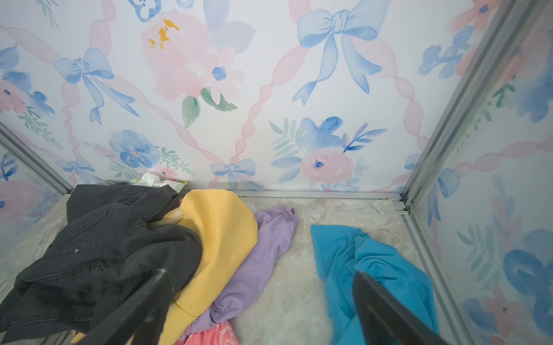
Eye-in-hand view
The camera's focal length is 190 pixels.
What depth does the camera see the pink printed cloth near [223, 334] at? Measure in inches. 14
how far left right up down to get on the pink printed cloth near [223, 334]
Measure in inches. left by 3, down by 13
How far ahead of the fingertips is the lilac cloth near [277, 220], measured along the gripper's pointing direction? Measure in inches. 13
To get my fingers lined up with the lilac cloth near [277, 220], which way and how far do I move sideways? Measure in inches. right by 2
